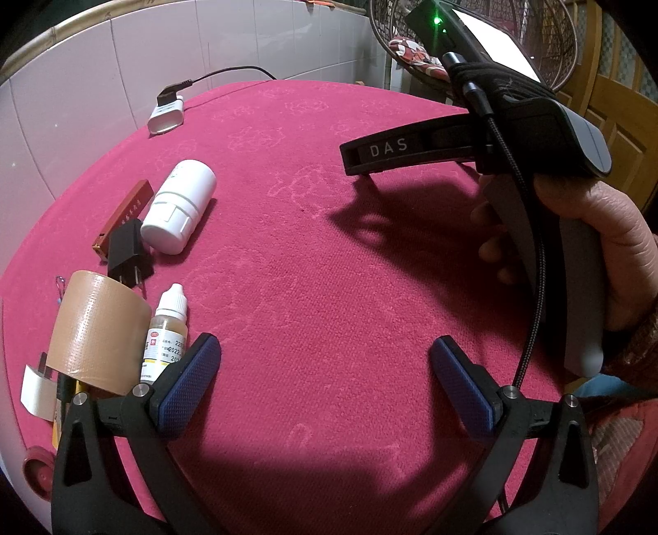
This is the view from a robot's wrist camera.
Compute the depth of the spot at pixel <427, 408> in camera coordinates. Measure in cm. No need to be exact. Around 9cm.
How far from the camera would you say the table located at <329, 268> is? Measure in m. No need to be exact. About 0.14m.
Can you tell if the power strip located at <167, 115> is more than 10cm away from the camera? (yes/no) yes
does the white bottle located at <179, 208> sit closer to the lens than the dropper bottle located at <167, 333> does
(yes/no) no
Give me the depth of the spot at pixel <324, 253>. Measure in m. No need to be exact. I'd estimate 0.14m.
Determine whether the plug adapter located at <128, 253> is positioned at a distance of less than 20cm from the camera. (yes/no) yes
